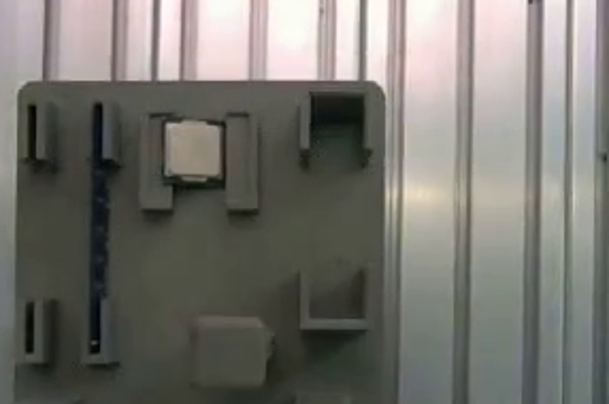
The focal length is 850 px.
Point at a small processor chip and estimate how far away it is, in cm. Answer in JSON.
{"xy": [192, 147], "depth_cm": 46.8}
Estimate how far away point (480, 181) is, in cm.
48.5
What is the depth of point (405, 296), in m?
0.484
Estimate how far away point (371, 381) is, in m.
0.477
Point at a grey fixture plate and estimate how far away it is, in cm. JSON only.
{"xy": [196, 283], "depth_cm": 47.5}
